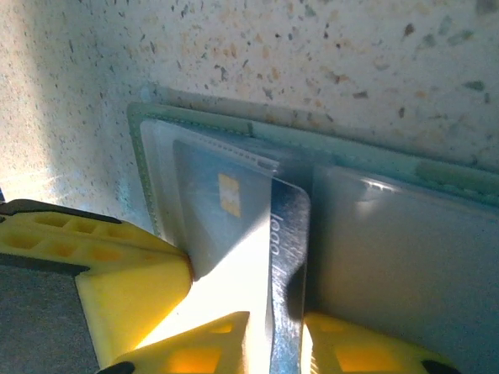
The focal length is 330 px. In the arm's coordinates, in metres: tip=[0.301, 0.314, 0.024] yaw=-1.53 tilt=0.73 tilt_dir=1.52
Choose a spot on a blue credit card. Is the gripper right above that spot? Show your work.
Blue credit card: pixel (288, 252)
Going straight down, the gripper lands at: (275, 327)
Offset right in the picture ≈ 0.005 m
Offset up in the picture ≈ 0.028 m
Picture right, in the arm's axes = (cos(yaw), sin(yaw)) = (cos(-1.53), sin(-1.53)) = (0.041, -0.999)
Picture up, in the arm's axes = (-sin(yaw), cos(yaw)) = (0.999, 0.041)
Move = offset right × picture right + offset up × picture up = 0.005 × (0.041, -0.999) + 0.028 × (0.999, 0.041) = (0.028, -0.004) m
Target = tip + move = (0.301, 0.314) + (0.028, -0.004) = (0.329, 0.310) m
Distance to move = √(0.028² + (-0.004)²) = 0.028 m
Lined up (within 0.02 m)? 0.028 ≥ 0.02, so no
